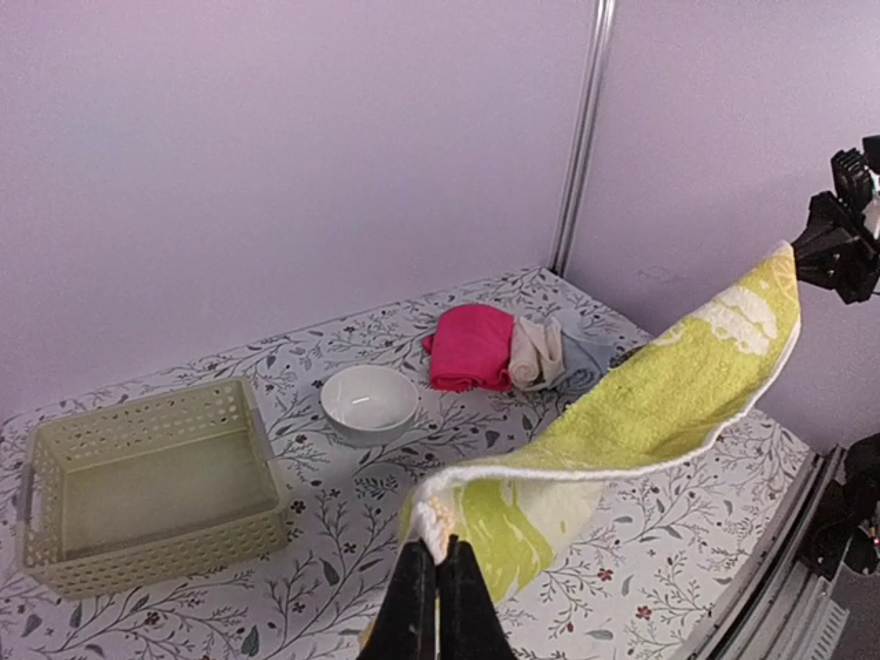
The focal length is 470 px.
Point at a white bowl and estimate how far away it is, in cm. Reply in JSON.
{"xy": [367, 399], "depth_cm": 60.1}
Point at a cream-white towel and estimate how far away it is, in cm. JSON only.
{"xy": [536, 367], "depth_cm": 66.3}
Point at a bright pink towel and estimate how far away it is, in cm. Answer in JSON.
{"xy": [469, 347], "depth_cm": 69.6}
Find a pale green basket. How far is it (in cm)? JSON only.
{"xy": [154, 488], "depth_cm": 46.7}
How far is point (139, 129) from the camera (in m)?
0.469
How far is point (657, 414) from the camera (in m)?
0.287
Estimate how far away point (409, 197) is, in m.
0.766
